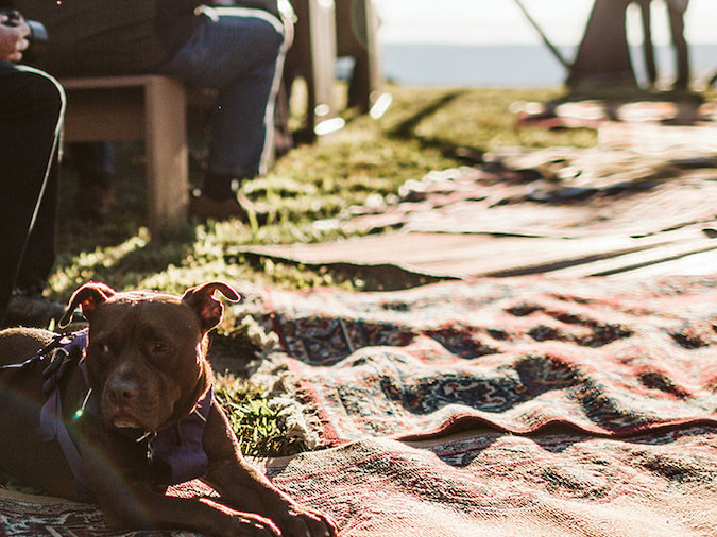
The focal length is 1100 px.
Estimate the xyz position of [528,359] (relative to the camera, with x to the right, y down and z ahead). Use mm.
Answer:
(550, 297, 3731)

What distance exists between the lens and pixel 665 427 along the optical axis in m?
3.21

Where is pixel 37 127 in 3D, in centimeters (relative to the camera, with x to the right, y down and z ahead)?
(-115, -50, 383)

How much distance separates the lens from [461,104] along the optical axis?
1290 cm

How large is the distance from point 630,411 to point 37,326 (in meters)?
2.21

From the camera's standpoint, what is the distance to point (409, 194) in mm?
7296

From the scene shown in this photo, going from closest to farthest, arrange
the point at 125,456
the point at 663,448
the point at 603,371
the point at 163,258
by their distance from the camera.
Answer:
the point at 125,456 < the point at 663,448 < the point at 603,371 < the point at 163,258

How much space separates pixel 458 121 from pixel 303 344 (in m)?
7.47

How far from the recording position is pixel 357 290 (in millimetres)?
4885

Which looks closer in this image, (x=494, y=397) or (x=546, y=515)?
(x=546, y=515)

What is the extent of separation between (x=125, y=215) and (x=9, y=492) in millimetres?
3827

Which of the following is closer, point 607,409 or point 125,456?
point 125,456

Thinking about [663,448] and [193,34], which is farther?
[193,34]

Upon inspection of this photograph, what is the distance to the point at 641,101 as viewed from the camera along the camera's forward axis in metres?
12.2

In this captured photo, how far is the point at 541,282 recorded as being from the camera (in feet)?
15.7

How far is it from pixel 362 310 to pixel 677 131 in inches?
236

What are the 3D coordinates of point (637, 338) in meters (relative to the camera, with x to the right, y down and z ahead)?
(0.96, 0.24, 4.00)

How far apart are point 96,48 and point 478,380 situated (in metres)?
2.90

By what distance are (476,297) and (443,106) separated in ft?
27.6

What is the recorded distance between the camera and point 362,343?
13.2ft

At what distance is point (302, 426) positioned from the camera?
3.16 metres

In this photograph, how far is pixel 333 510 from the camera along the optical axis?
2644 millimetres

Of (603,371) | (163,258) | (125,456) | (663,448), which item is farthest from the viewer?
(163,258)
